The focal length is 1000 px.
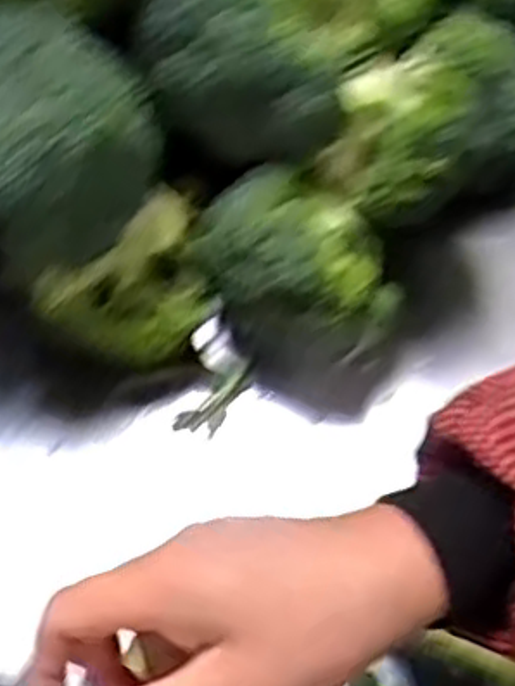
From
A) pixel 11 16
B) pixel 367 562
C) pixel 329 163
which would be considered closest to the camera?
pixel 367 562

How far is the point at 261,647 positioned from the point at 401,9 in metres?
0.39

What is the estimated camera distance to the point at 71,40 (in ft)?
1.67

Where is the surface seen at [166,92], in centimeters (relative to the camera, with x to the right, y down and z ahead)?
(-5.0, -13.8, 53.9)

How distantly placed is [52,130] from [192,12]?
11.1 centimetres

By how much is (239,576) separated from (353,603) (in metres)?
0.04

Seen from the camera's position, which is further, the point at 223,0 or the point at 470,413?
the point at 223,0

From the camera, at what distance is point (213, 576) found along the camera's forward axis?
1.082ft

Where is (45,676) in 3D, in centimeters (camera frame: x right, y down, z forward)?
(-7.2, 11.3, 35.2)

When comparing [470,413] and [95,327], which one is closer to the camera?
[470,413]

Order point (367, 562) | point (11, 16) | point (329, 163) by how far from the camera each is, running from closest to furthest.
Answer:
1. point (367, 562)
2. point (11, 16)
3. point (329, 163)

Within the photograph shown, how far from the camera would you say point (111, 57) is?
0.53 m

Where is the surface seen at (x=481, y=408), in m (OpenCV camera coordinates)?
(0.078, 0.023, 0.347)

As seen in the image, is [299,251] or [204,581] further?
[299,251]

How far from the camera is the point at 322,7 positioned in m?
0.59

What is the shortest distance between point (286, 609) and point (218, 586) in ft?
0.07

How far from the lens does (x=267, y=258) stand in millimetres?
539

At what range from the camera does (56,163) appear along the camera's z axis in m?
0.47

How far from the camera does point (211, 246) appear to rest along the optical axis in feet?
1.82

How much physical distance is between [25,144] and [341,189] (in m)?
0.20

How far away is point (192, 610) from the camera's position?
1.081ft

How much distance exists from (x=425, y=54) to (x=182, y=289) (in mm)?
195

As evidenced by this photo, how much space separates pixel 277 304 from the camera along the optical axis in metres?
0.55
